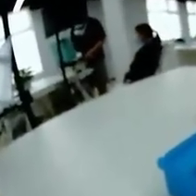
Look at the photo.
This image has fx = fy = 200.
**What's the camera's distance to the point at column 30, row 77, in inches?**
116 inches

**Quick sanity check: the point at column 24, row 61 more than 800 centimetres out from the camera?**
Nope

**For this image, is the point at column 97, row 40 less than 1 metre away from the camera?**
Nope

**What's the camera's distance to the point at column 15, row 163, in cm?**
48 centimetres

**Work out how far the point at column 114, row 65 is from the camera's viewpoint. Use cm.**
440 centimetres

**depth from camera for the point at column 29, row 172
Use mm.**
406 millimetres

